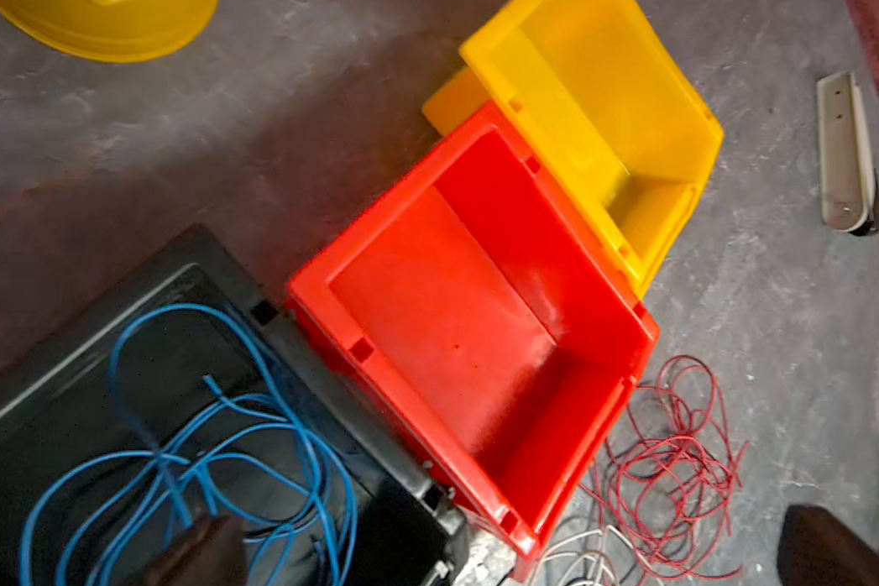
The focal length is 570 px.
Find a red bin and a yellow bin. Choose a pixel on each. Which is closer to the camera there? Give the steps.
Red bin: at (470, 303), depth ≈ 31.8 cm
Yellow bin: at (565, 59), depth ≈ 37.1 cm
Comparison: 31.8 < 37.1
Answer: red bin
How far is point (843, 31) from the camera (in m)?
0.642
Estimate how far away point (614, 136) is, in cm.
39.0
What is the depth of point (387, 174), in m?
0.308
